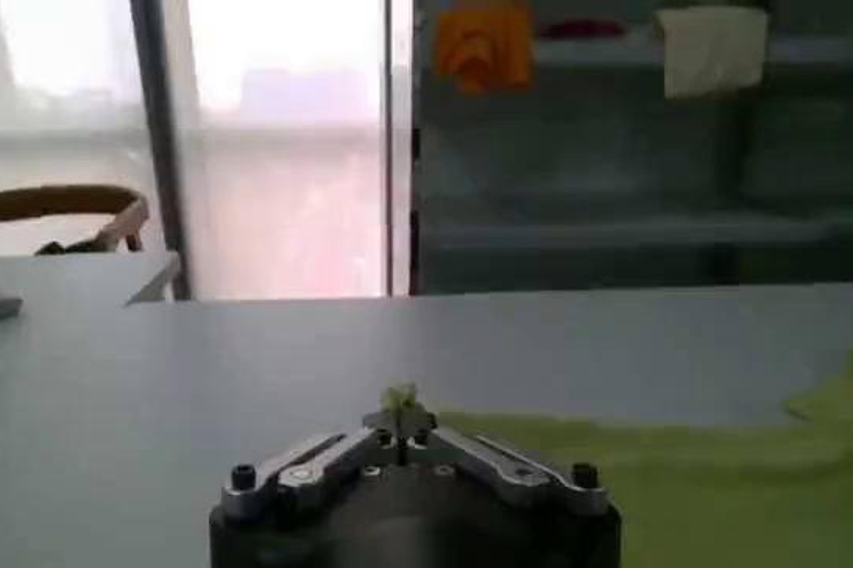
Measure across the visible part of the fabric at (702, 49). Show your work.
Actual size ≈ 19.9 cm
Edges: (664, 54), (766, 43)
Apparent size = sqrt((766 - 664)^2 + (54 - 43)^2) = 103 px
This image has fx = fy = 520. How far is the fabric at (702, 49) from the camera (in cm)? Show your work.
Depth = focal length * actual size / apparent size = 520 * 19.9 / 103 = 100.5 cm
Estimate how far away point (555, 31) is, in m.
1.092
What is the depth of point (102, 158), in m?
1.610
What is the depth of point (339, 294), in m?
1.740
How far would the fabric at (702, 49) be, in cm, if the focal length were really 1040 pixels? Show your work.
Depth = focal length * actual size / apparent size = 1040 * 19.9 / 103 = 200.9 cm
